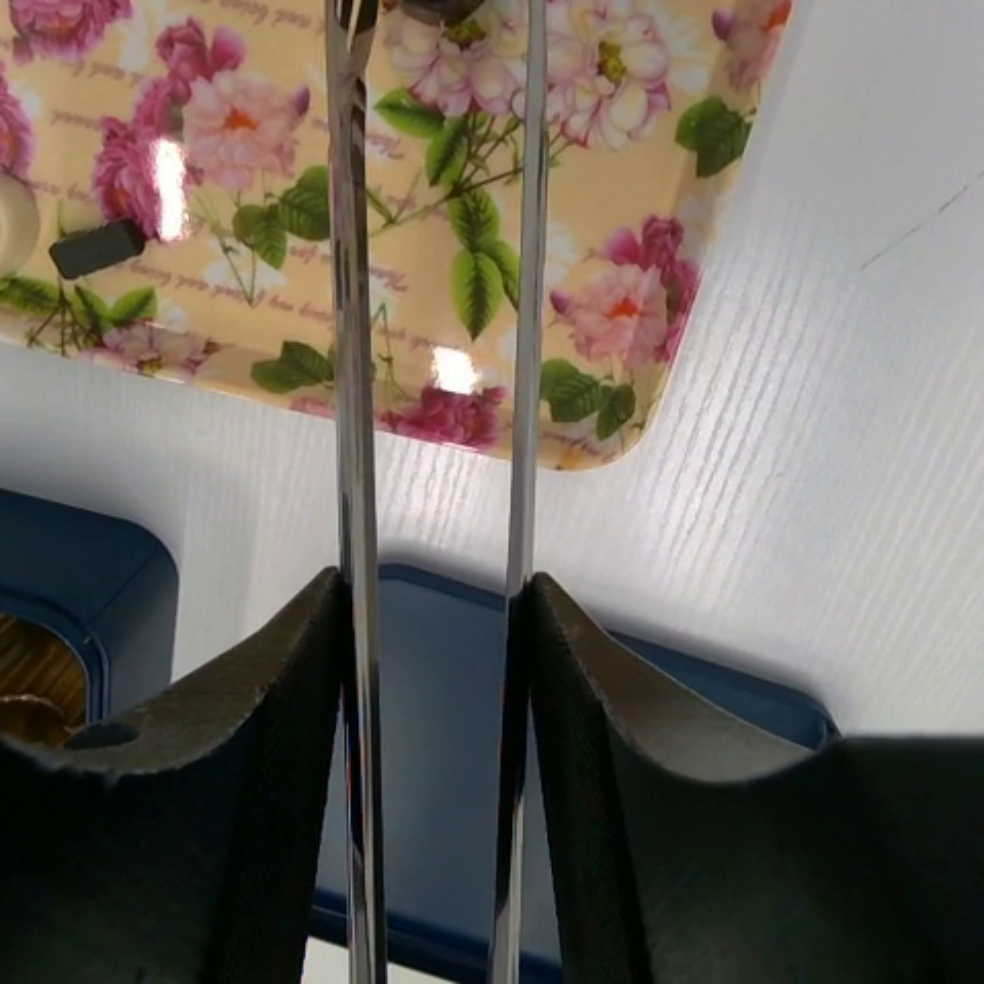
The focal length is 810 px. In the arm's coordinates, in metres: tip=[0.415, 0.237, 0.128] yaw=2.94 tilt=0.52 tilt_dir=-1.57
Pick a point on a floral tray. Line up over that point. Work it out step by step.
Floral tray: pixel (162, 113)
Where the gripper would land: (475, 440)
Error right in the picture: about -0.088 m
Error up in the picture: about 0.087 m
Picture right, in the arm's axes = (cos(yaw), sin(yaw)) = (cos(2.94), sin(2.94)) = (-0.980, 0.200)
Picture up, in the arm's axes = (-sin(yaw), cos(yaw)) = (-0.200, -0.980)
Move = error right * picture right + error up * picture up = -0.088 * (-0.980, 0.200) + 0.087 * (-0.200, -0.980) = (0.069, -0.103) m
Target = tip + move = (0.415, 0.237) + (0.069, -0.103) = (0.484, 0.134) m
Distance to move = sqrt(0.069^2 + (-0.103)^2) = 0.124 m
Lined up before moving (within 0.02 m)? 0.124 >= 0.02, so no
